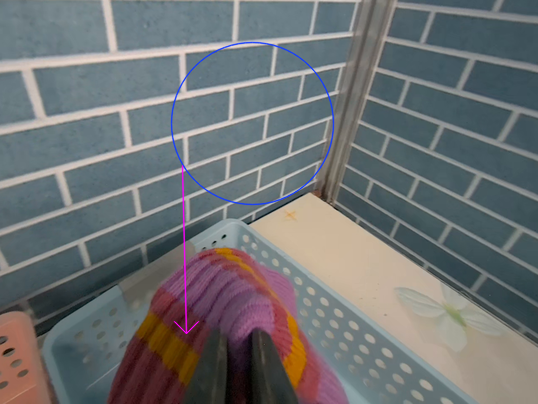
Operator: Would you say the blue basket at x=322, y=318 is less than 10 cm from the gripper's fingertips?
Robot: No
